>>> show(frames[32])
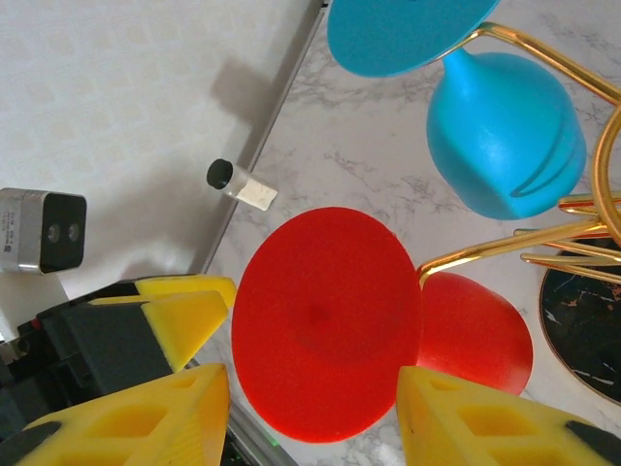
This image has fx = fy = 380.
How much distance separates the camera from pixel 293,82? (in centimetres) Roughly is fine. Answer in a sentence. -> The camera is separated from pixel 293,82 by 66 cm.
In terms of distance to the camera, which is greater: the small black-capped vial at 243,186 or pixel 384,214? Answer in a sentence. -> For the small black-capped vial at 243,186 versus pixel 384,214, the deeper object is the small black-capped vial at 243,186.
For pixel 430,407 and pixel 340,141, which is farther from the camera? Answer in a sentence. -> Of pixel 430,407 and pixel 340,141, the more distant from the viewpoint is pixel 340,141.
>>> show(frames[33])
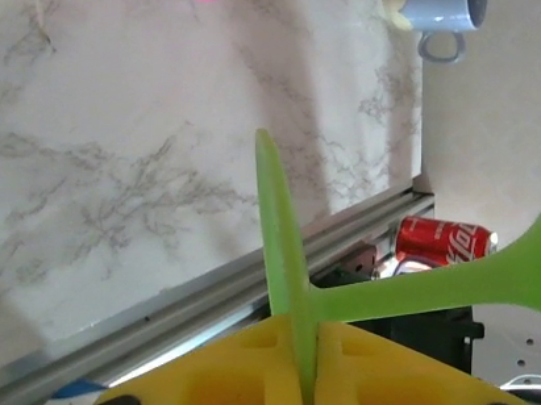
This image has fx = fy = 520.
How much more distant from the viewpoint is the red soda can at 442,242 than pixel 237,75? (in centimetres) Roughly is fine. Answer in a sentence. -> Taking pixel 237,75 as the reference, the red soda can at 442,242 is farther away by 22 cm.
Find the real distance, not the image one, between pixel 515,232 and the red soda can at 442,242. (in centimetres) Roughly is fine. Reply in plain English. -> Straight-line distance, pixel 515,232 to the red soda can at 442,242: 17 cm.
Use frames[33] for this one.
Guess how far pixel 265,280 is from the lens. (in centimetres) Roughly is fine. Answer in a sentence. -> The photo places pixel 265,280 at a depth of 45 cm.
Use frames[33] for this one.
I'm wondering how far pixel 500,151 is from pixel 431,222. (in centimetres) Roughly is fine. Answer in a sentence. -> The direct distance between pixel 431,222 and pixel 500,151 works out to 16 cm.
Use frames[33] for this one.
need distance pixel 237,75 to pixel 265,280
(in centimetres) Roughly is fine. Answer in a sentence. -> A string stretched from pixel 237,75 to pixel 265,280 would measure 18 cm.
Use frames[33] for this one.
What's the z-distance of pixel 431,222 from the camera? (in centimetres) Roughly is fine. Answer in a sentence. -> Measured from the camera, pixel 431,222 is 62 cm away.
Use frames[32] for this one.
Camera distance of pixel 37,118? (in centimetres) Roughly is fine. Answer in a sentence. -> Seen from the camera, pixel 37,118 lies at a depth of 49 cm.
